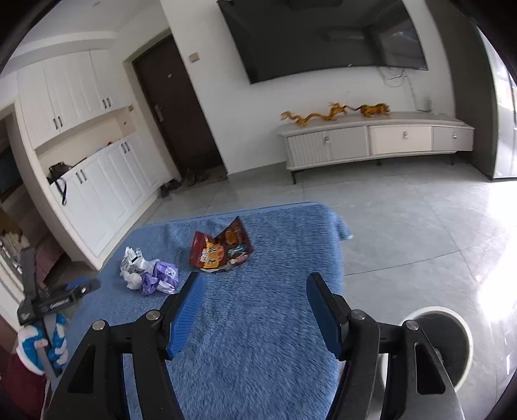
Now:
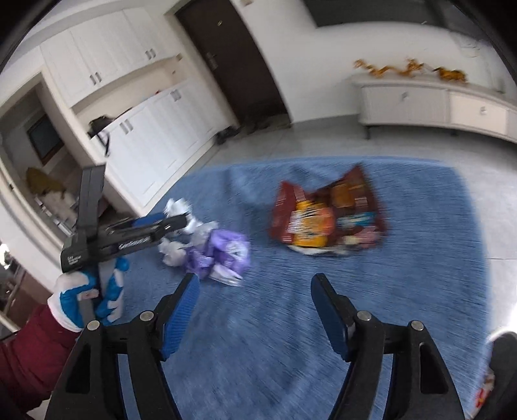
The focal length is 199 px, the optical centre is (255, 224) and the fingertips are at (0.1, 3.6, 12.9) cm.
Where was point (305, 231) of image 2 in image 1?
[208, 260]
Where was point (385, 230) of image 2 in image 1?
[253, 253]
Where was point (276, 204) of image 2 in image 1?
[192, 246]
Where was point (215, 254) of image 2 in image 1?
[158, 275]
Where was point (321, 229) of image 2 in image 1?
[216, 258]
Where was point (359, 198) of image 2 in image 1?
[238, 237]
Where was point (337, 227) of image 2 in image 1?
[227, 255]
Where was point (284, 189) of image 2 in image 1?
[196, 237]
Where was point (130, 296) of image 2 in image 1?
[103, 314]
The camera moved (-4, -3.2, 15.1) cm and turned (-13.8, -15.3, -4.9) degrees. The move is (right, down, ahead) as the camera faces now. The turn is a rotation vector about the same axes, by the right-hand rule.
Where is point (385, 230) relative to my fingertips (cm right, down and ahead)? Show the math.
Match in image 1: (253, 253)
Lens distortion: too large to triangulate
Depth ≈ 15.2 cm
Right of the camera ≈ 11.7 cm
Down from the camera ≈ 0.5 cm
Offset = (right, down, depth) - fingertips = (11.7, 0.5, 15.2) - (0.1, 3.6, 12.9) = (11.6, -3.1, 2.3) cm
Between the fingers? no
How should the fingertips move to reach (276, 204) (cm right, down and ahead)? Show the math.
Match in image 1: (192, 246)
Lens distortion: too large to triangulate
Depth ≈ 21.7 cm
Right of the camera = (x - centre x) · depth / focal length = (276 - 255) · 21.7 / 199 = 2.3 cm
Down from the camera = (y - centre y) · depth / focal length = (204 - 224) · 21.7 / 199 = -2.2 cm
Offset = (right, down, depth) - fingertips = (2.3, -2.2, 21.7) - (0.1, 3.6, 12.9) = (2.2, -5.8, 8.8) cm
Between the fingers? no
